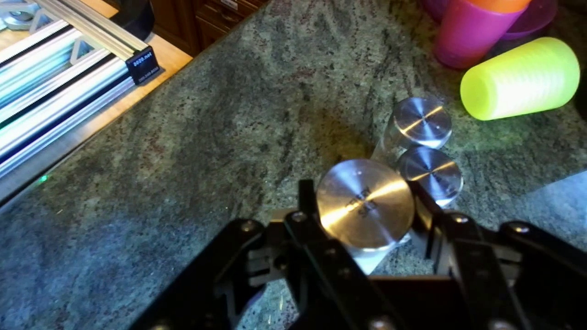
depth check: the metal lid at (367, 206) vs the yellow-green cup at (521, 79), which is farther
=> the yellow-green cup
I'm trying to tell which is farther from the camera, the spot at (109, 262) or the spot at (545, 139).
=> the spot at (545, 139)
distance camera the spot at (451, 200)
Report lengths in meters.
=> ~0.214 meters
